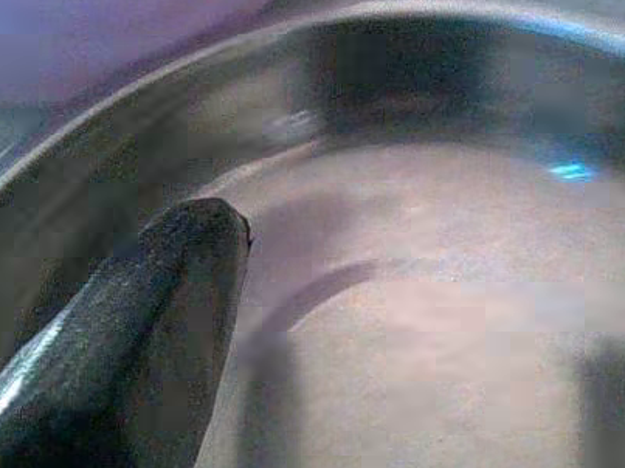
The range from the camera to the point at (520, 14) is 14.2 centimeters.
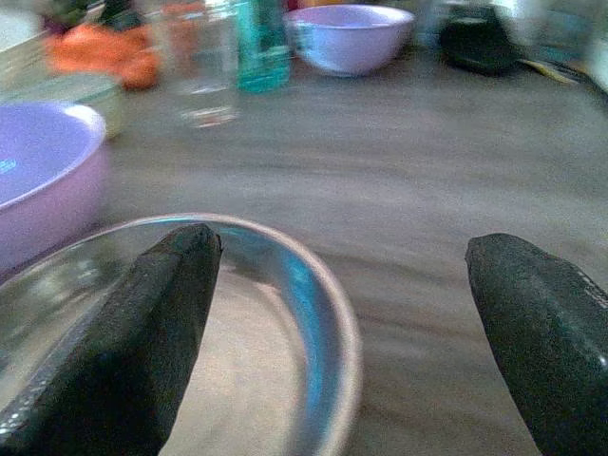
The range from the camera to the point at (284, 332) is 15.5 centimeters.
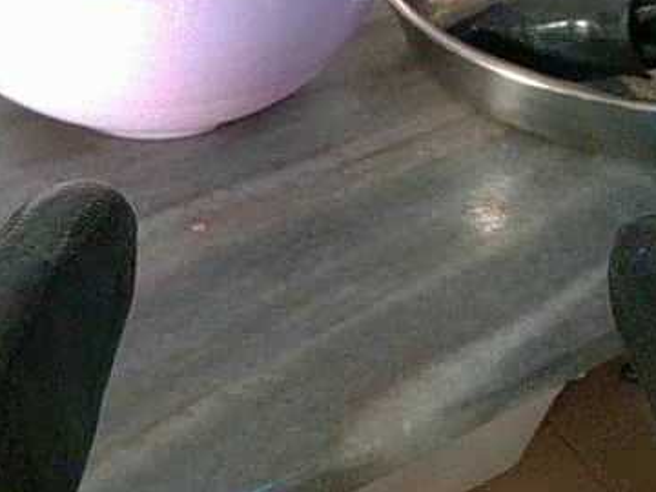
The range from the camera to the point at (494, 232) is 18.5 centimeters.
